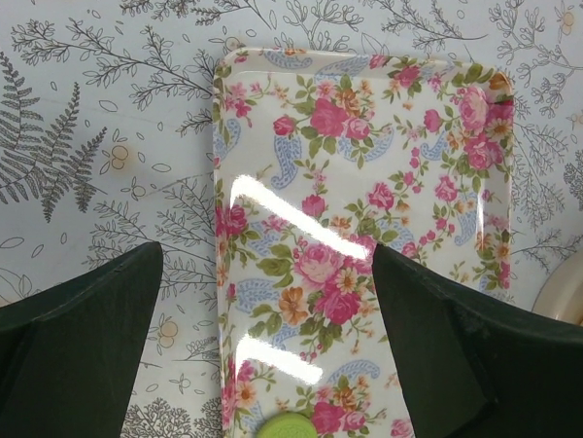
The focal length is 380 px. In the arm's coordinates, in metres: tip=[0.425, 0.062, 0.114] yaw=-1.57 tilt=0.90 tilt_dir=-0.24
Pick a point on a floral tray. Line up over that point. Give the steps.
Floral tray: pixel (347, 153)
Going straight down, the gripper lands at: (229, 236)
Offset right in the image ≈ 0.078 m
Offset up in the image ≈ 0.053 m
Image right, in the arm's axes = (cos(yaw), sin(yaw)) = (cos(-1.57), sin(-1.57)) = (0.001, -1.000)
Image up, in the arm's axes = (-sin(yaw), cos(yaw)) = (1.000, 0.001)
Move = offset right × image right + offset up × image up = 0.078 × (0.001, -1.000) + 0.053 × (1.000, 0.001) = (0.053, -0.078) m
New position = tip + move = (0.425, 0.062) + (0.053, -0.078) = (0.478, -0.016) m
Length of the move = √(0.053² + (-0.078)²) = 0.094 m
Lined up already (within 0.02 m)? 0.094 ≥ 0.02, so no
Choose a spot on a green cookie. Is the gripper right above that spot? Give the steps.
Green cookie: pixel (291, 423)
Going straight down, the gripper lands at: (229, 236)
Offset right in the image ≈ 0.041 m
Offset up in the image ≈ -0.123 m
Image right, in the arm's axes = (cos(yaw), sin(yaw)) = (cos(-1.57), sin(-1.57)) = (0.001, -1.000)
Image up, in the arm's axes = (-sin(yaw), cos(yaw)) = (1.000, 0.001)
Move = offset right × image right + offset up × image up = 0.041 × (0.001, -1.000) + (-0.123) × (1.000, 0.001) = (-0.123, -0.041) m
New position = tip + move = (0.425, 0.062) + (-0.123, -0.041) = (0.302, 0.021) m
Length of the move = √((-0.123)² + (-0.041)²) = 0.130 m
Lined up (within 0.02 m)? 0.130 ≥ 0.02, so no
